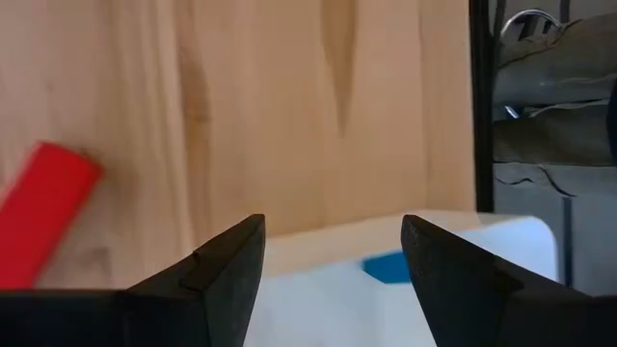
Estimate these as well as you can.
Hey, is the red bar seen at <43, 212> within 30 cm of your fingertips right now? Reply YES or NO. YES
